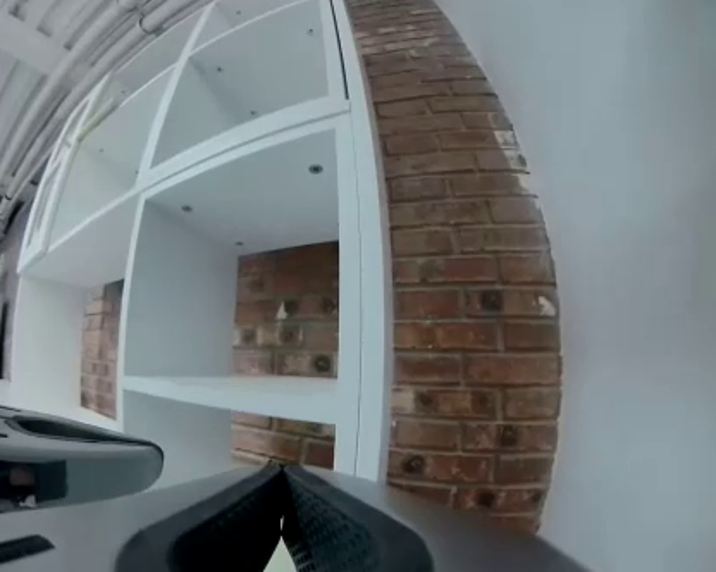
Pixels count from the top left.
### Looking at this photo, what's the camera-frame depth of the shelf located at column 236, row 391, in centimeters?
It's about 17.2 cm away.

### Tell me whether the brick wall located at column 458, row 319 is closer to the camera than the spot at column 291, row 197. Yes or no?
No

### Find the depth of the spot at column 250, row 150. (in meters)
0.232 m.

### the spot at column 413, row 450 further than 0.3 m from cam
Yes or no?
Yes

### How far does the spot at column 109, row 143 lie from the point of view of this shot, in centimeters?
Around 44.1 cm.

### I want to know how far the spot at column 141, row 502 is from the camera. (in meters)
0.039 m.

